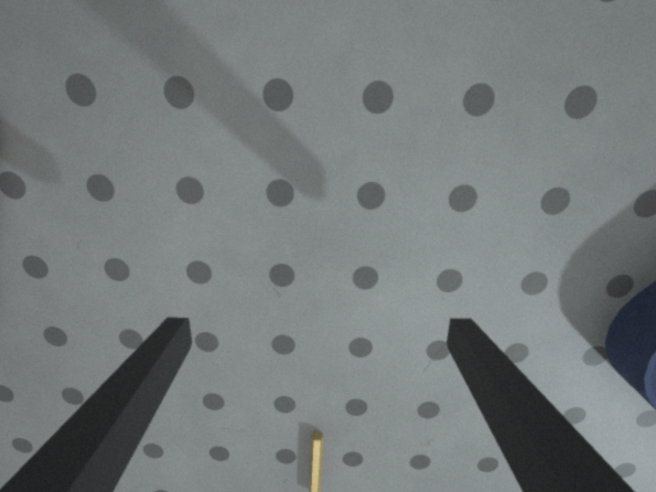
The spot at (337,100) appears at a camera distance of 12.5 cm.
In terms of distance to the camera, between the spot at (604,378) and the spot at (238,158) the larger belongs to the spot at (604,378).
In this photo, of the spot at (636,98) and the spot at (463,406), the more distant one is the spot at (463,406).
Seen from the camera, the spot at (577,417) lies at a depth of 17.4 cm.
